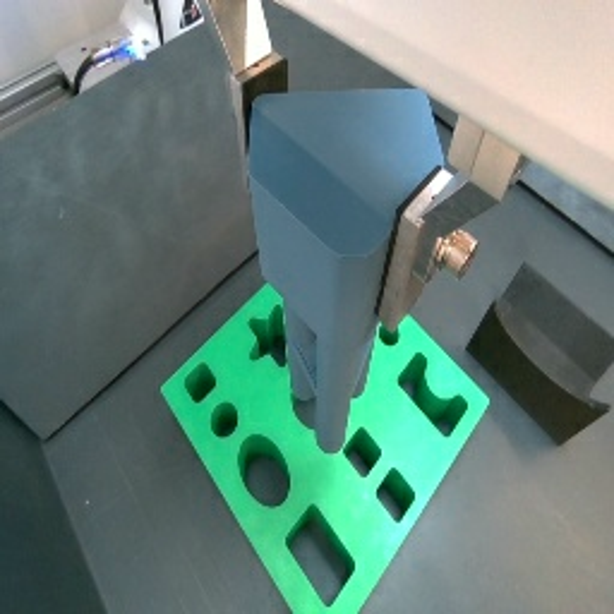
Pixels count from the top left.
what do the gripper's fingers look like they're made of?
mostly metal

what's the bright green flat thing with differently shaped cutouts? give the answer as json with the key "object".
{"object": "shape-sorting board"}

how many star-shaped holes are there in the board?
there is one star-shaped hole.

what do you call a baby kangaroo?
a baby kangaroo is called a joey.

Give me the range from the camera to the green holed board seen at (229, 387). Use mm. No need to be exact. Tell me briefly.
I'd say 366 mm.

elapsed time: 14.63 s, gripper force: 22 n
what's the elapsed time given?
the elapsed time is 14.63 s.

